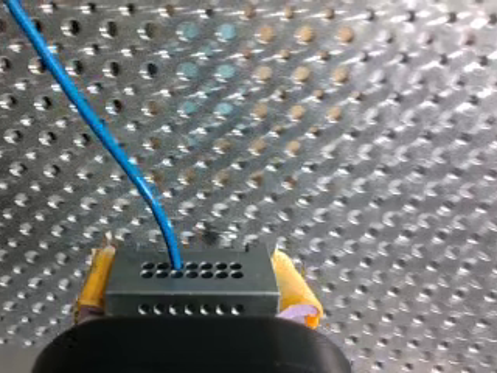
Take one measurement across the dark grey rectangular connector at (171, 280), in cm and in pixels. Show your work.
Physical span ≈ 4.1 cm
Opposite edges: (109, 280), (275, 280)
Span in the image = 275 - 109 = 166 px
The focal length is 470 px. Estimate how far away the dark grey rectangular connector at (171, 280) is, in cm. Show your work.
Distance = focal length × physical span / span in the image = 470 × 4.1 / 166 = 11.6 cm
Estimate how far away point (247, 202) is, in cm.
28.1
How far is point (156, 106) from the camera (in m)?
0.26
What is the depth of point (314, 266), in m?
0.29
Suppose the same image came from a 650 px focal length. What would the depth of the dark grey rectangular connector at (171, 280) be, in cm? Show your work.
Distance = focal length × physical span / span in the image = 650 × 4.1 / 166 = 16.1 cm
